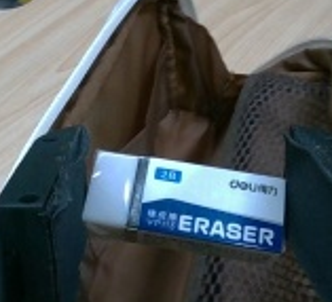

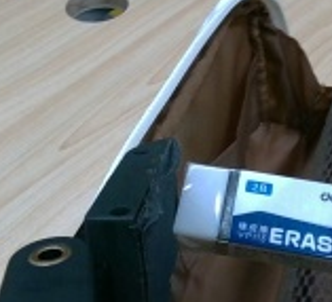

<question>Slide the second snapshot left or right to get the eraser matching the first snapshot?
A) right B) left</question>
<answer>B) left</answer>
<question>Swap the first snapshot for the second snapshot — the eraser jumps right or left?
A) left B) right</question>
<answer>B) right</answer>
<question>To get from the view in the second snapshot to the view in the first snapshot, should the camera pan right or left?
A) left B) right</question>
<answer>B) right</answer>
